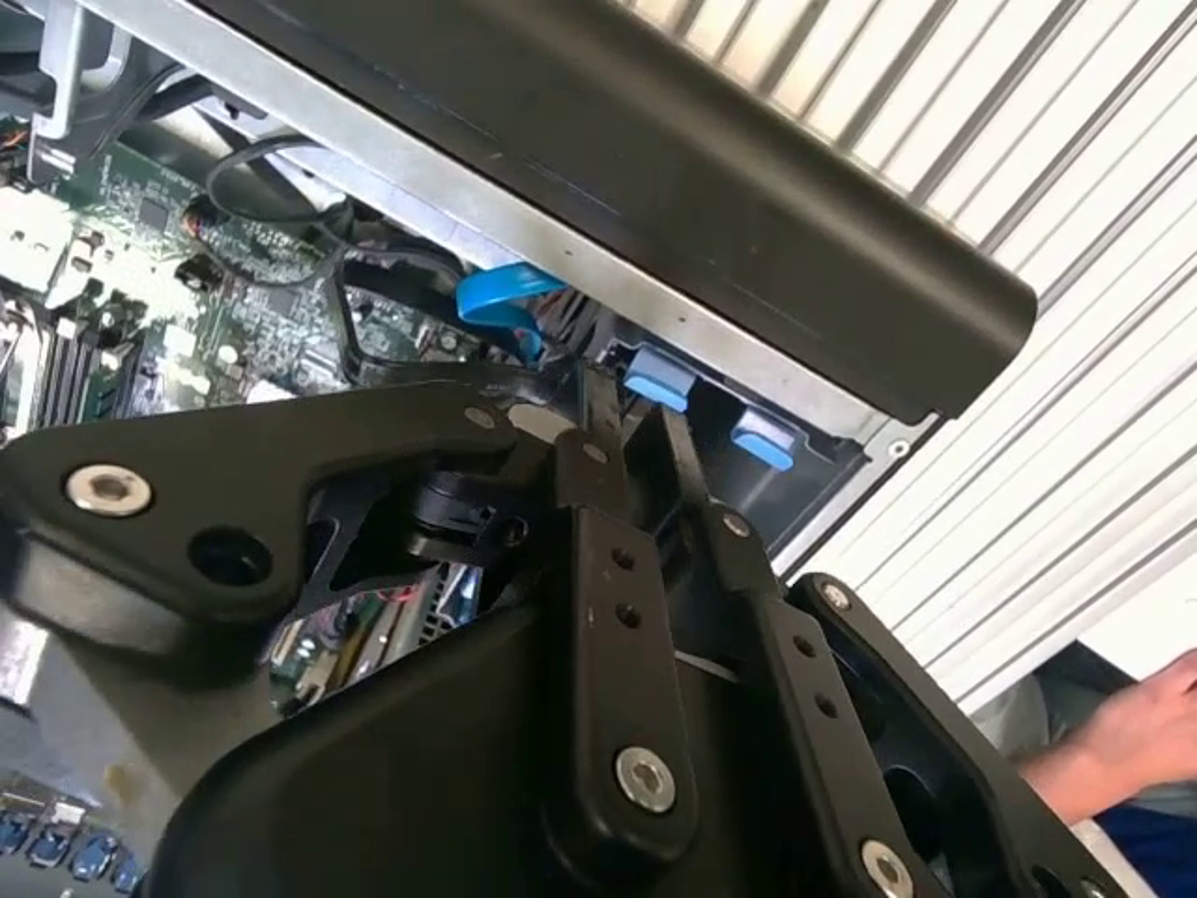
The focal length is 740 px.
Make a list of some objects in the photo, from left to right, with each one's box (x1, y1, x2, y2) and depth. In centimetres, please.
- green motherboard: [0, 146, 473, 423], 31.8 cm
- black cable: [77, 64, 181, 159], 17.6 cm
- black cable: [137, 75, 213, 122], 19.2 cm
- black cable: [193, 228, 342, 288], 31.6 cm
- black cable: [204, 114, 307, 204], 30.6 cm
- black cable: [206, 135, 346, 234], 21.5 cm
- black cable: [320, 223, 466, 286], 30.6 cm
- black cable: [342, 247, 524, 359], 32.2 cm
- blue plastic latch: [456, 262, 567, 359], 17.2 cm
- blue plastic latch: [625, 346, 696, 413], 18.2 cm
- blue plastic latch: [731, 410, 799, 471], 18.7 cm

